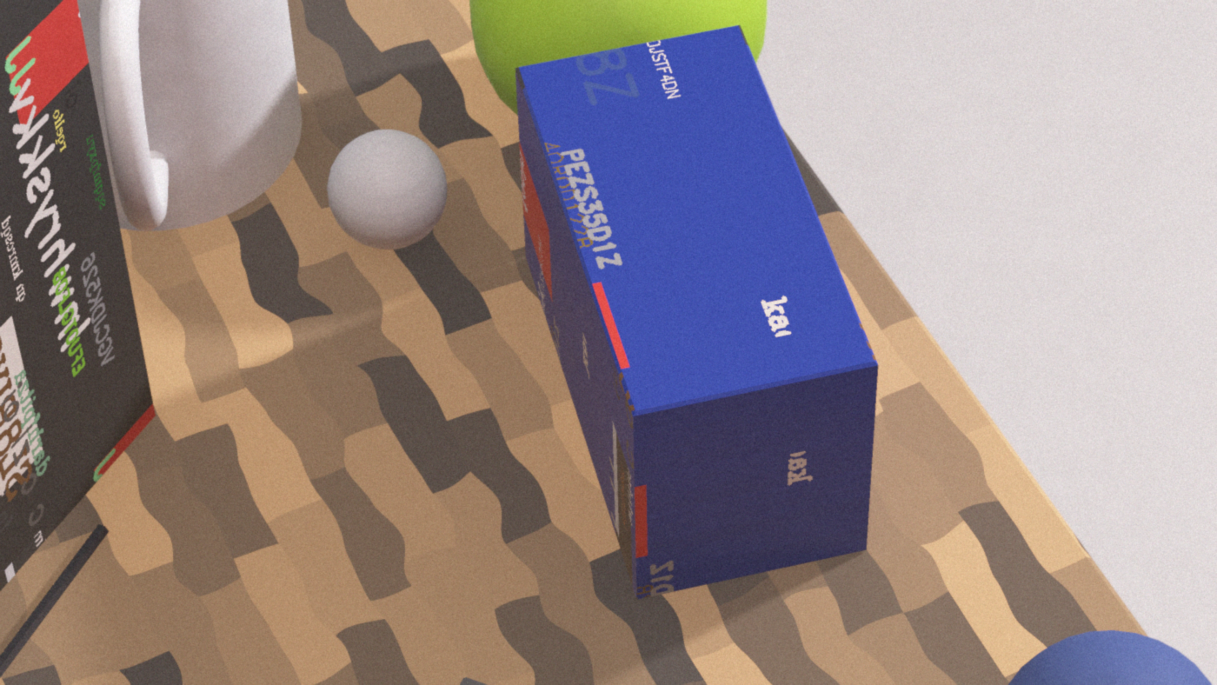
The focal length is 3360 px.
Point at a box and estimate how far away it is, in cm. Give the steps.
Pixel: (695, 311)
Opposite edges: (617, 49), (785, 567)
Apparent span = sqrt((785 - 617)^2 + (567 - 49)^2) = 545 px
Real span ≈ 14.1 cm
Depth = focal length * real span / apparent span = 3360 * 14.1 / 545 = 86.9 cm
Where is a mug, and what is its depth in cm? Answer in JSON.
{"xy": [192, 104], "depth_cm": 89.8}
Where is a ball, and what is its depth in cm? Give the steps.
Pixel: (387, 189)
Opposite edges: (333, 216), (440, 163)
Apparent span = sqrt((440 - 333)^2 + (216 - 163)^2) = 119 px
Real span ≈ 3.2 cm
Depth = focal length * real span / apparent span = 3360 * 3.2 / 119 = 90.4 cm
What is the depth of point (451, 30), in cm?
98.1
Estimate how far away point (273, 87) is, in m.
0.92
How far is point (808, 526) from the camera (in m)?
0.84
